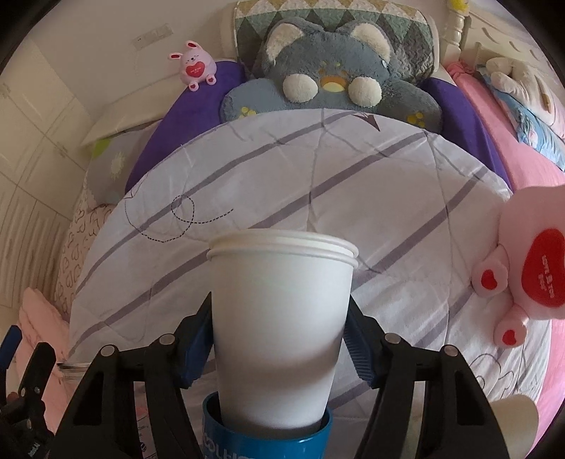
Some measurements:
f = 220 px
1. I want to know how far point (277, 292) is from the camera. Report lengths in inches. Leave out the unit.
2.8
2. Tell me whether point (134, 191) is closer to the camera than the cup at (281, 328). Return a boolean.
False
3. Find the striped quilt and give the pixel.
(318, 177)
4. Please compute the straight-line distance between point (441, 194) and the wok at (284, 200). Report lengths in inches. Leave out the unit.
Not in view
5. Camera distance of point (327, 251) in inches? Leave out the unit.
2.9
